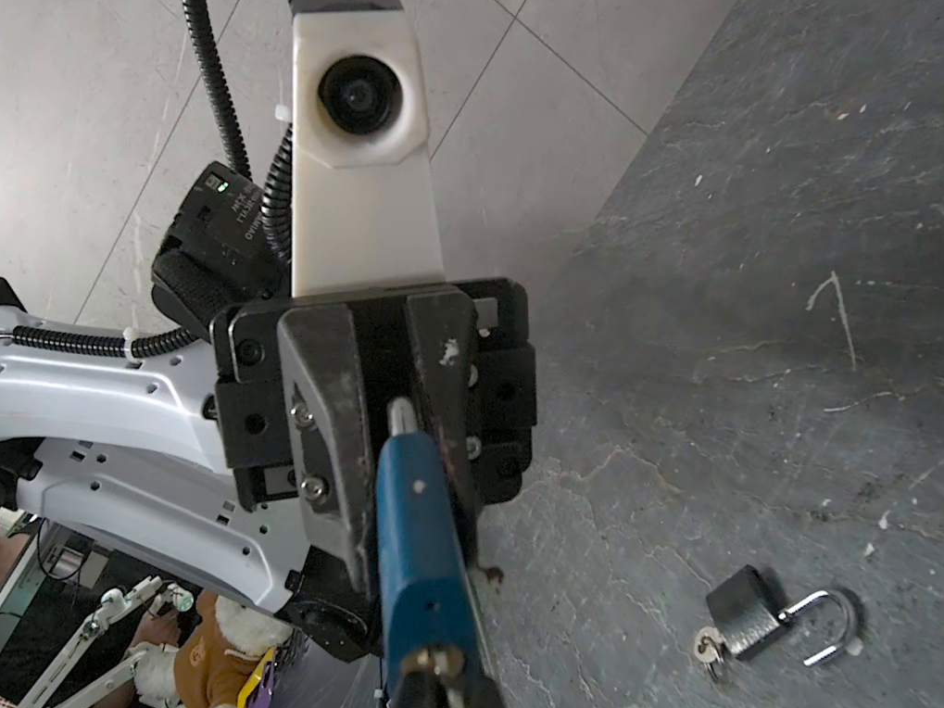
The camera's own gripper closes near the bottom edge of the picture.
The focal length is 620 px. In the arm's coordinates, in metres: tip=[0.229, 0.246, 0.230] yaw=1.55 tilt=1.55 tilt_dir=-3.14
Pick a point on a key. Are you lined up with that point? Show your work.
Key: pixel (438, 663)
Where the gripper would land if lowered straight down: below the image
Offset right in the image ~ 0.011 m
Offset up in the image ~ -0.004 m
Image right, in the arm's axes = (cos(yaw), sin(yaw)) = (cos(1.55), sin(1.55)) = (0.021, 1.000)
Image up, in the arm's axes = (-sin(yaw), cos(yaw)) = (-1.000, 0.021)
Move = offset right * image right + offset up * image up = 0.011 * (0.021, 1.000) + (-0.004) * (-1.000, 0.021) = (0.004, 0.011) m
Goal = tip + move = (0.229, 0.246) + (0.004, 0.011) = (0.233, 0.257) m
Length of the move = sqrt(0.004**2 + 0.011**2) = 0.012 m
Lined up (within 0.02 m)? 0.012 < 0.02, so yes
